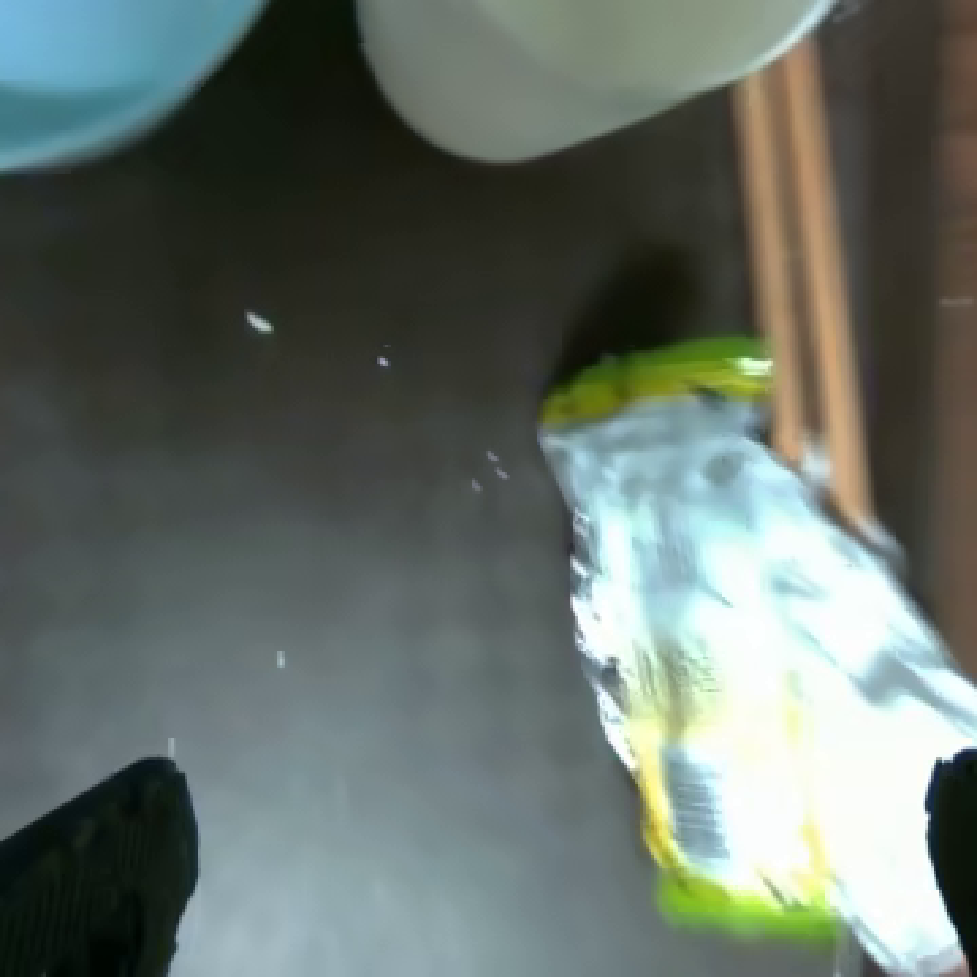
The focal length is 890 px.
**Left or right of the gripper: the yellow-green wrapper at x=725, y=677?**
For the yellow-green wrapper at x=725, y=677, it's right.

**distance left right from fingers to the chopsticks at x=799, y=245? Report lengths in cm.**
6.1 cm right, roughly.

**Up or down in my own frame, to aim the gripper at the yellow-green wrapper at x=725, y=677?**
You'd move down.

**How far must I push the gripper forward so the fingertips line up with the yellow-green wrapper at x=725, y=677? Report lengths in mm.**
83 mm or so.

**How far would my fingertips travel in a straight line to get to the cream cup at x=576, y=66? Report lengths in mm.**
93 mm from the fingertips.

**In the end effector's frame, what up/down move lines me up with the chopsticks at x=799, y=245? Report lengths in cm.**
Go 3.1 cm up.

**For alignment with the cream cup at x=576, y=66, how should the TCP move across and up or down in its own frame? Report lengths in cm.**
Shift 0.4 cm right and 7.1 cm up.

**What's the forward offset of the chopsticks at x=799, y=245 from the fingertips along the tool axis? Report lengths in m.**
0.149 m forward.

